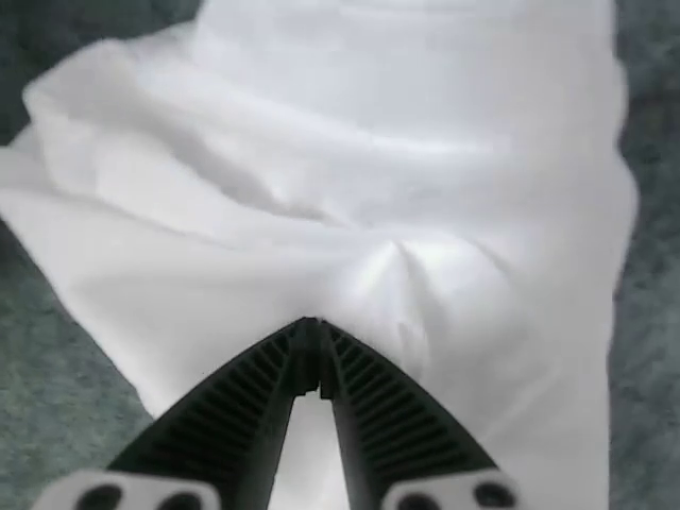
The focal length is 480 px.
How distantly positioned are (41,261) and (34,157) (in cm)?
2.6

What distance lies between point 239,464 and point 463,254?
66mm

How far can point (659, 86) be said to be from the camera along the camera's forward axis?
0.098 metres

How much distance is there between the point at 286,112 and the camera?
0.328 ft

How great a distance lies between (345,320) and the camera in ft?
0.394

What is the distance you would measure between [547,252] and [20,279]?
0.421ft

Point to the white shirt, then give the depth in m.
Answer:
(404, 160), 0.105 m

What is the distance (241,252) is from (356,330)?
34 millimetres

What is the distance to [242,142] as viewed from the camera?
0.340 feet

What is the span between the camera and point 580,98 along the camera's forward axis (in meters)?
0.099

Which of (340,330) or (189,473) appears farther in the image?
(340,330)

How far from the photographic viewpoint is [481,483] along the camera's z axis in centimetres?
7.5

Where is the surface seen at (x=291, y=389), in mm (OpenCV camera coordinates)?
(-14, 32, 113)

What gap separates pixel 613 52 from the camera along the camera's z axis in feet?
0.313

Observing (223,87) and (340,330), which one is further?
(340,330)

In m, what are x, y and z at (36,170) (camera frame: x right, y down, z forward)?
(-0.068, -0.019, 0.105)

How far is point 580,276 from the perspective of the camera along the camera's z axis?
0.115 m
